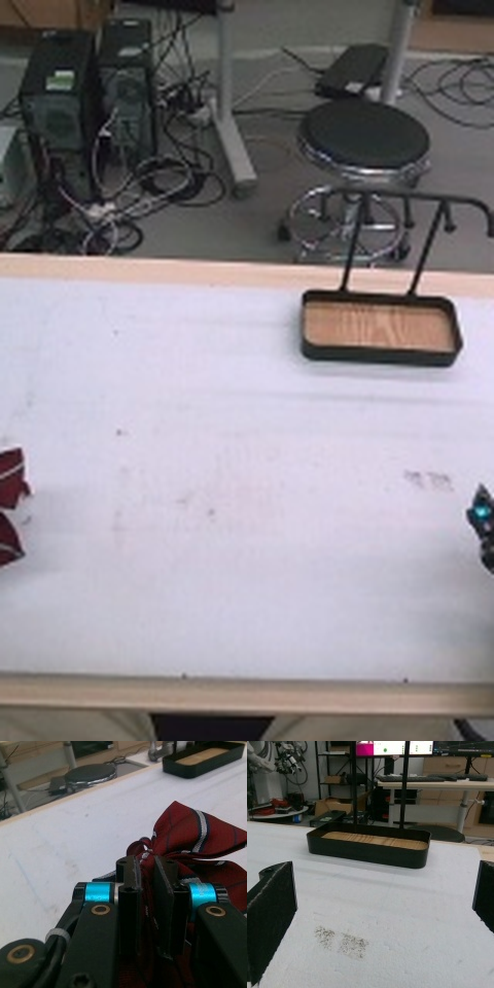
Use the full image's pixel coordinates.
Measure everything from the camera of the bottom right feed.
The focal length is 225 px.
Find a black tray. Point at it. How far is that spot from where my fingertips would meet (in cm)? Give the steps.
Where the fingertips would meet: pixel (378, 877), depth ~ 11.2 cm
Black tray: pixel (368, 851), depth ~ 33.6 cm
Ahead = object depth - fingertip depth = 33.6 - 11.2 = 22.4 cm
Right of the fingertips ~ 0.2 cm
Down from the fingertips ~ -2.5 cm
Distance = sqrt(ahead**2 + right**2 + down**2) = sqrt(22.4**2 + 0.2**2 + (-2.5)**2) = 22.5 cm
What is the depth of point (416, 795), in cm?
255.3
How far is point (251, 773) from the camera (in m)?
2.684
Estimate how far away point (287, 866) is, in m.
0.092
